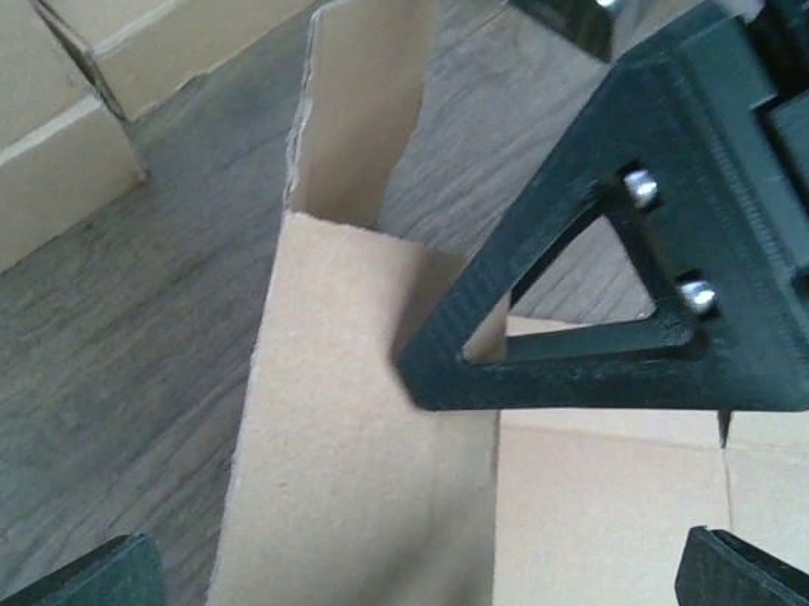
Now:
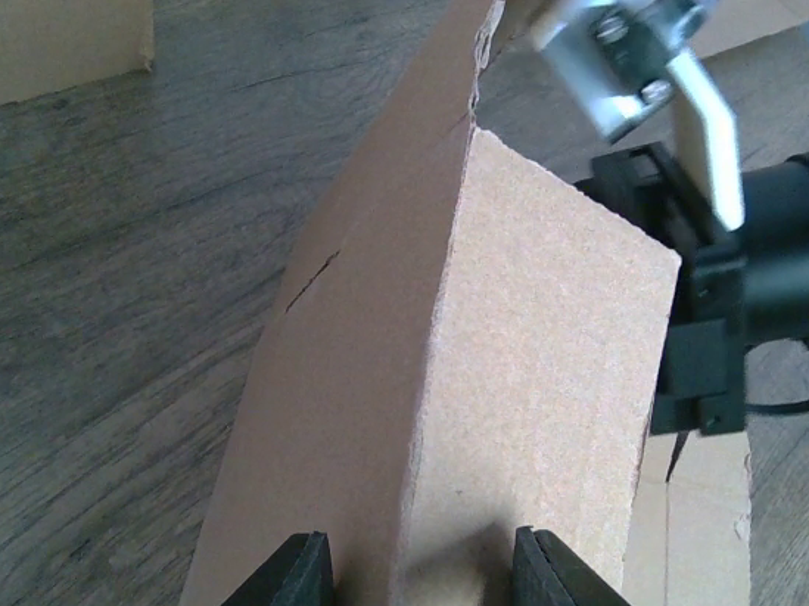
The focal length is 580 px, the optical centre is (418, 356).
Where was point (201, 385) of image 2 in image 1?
[213, 416]
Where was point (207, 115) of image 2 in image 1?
[194, 201]
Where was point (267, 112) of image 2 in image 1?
[241, 183]
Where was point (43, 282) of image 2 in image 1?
[90, 361]
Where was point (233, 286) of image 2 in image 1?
[230, 331]
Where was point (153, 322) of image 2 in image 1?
[171, 373]
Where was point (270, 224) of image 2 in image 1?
[254, 273]
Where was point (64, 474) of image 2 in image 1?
[119, 501]
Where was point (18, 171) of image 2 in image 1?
[66, 285]
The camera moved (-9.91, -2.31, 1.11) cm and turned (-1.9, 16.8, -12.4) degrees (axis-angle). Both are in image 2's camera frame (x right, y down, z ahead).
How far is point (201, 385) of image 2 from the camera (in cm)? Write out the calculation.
Same point in image 1: (213, 416)
Lens distortion: small
Without the rotation = (213, 416) rotated by (1.9, -16.8, 12.4) degrees = (-14, 332)
Parallax in x = -14 - 201 = -215 px
Pixels from centre = -14 - 418 = -432 px
Depth = (focal length * move right - pixels from centre * move ahead) / parallax = (580 * (-9.91) - (-432) * 1.11) / (-215) = (-5747.8 - (-479.52)) / (-215) = -5268.28 / (-215) = 24.5 cm
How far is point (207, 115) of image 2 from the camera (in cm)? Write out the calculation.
Same point in image 1: (194, 201)
Lens distortion: small
Without the rotation = (194, 201) rotated by (1.9, -16.8, 12.4) degrees = (15, 78)
Parallax in x = 15 - 207 = -192 px
Pixels from centre = 15 - 418 = -403 px
Depth = (focal length * move right - pixels from centre * move ahead) / parallax = (580 * (-9.91) - (-403) * 1.11) / (-192) = (-5747.8 - (-447.33)) / (-192) = -5300.47 / (-192) = 27.6 cm
